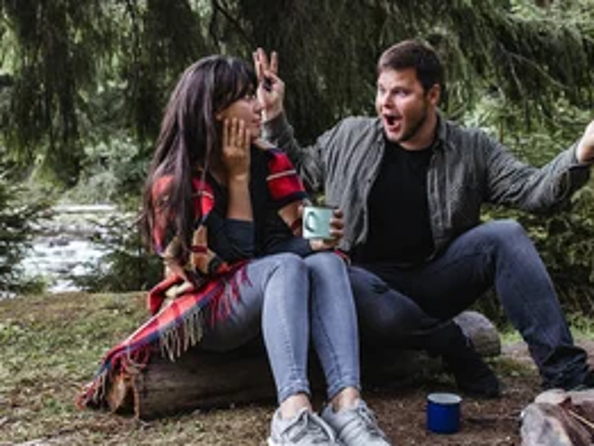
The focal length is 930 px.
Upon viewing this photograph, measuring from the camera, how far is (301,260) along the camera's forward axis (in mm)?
2987

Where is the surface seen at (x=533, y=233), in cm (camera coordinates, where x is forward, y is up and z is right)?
(596, -6, 149)

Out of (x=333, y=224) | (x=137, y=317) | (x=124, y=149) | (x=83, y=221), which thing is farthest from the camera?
(x=83, y=221)

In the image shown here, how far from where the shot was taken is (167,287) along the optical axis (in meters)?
3.13

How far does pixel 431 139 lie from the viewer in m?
3.42

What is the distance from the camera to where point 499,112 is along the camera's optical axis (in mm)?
6200

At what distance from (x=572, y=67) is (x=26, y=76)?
3.56m

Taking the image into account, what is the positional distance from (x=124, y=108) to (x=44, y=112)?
0.57m

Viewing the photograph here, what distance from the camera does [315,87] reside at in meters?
5.27

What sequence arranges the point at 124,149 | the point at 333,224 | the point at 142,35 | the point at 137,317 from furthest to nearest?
the point at 124,149
the point at 142,35
the point at 137,317
the point at 333,224

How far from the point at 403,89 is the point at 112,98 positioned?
4121 mm

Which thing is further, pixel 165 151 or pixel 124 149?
pixel 124 149

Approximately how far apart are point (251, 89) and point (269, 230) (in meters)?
0.51

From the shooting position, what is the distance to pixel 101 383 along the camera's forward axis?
324 centimetres

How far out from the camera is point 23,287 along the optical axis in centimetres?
705

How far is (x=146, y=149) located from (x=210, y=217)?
12.4 feet

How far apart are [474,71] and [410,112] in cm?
249

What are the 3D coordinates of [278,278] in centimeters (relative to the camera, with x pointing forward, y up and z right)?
(292, -17, -6)

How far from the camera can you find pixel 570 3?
23.6ft

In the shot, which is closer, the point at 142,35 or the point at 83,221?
the point at 142,35

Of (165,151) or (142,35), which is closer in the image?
(165,151)

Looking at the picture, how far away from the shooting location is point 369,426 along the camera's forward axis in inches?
109

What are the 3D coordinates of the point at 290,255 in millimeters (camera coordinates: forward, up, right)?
(2987, -105, -24)
